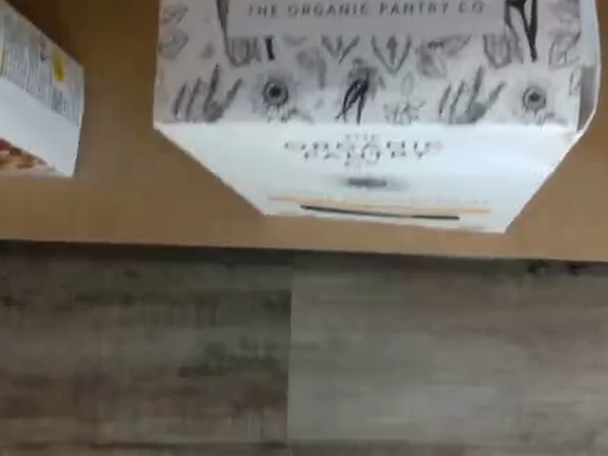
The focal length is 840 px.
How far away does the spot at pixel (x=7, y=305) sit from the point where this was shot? 0.507 m
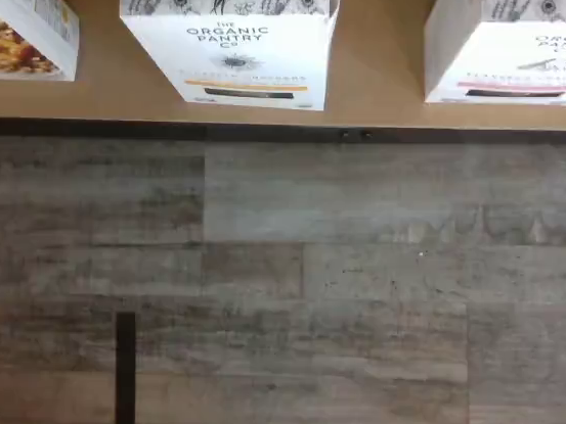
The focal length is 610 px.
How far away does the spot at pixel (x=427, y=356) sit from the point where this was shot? 0.567 m
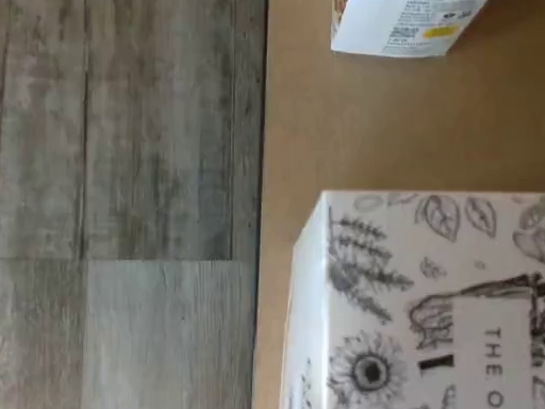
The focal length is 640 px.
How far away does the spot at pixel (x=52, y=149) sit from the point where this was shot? 0.386 m
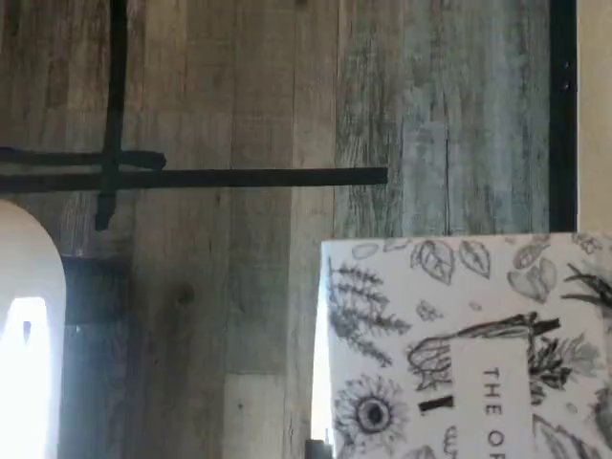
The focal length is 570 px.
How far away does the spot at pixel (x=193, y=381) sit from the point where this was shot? 0.600 m
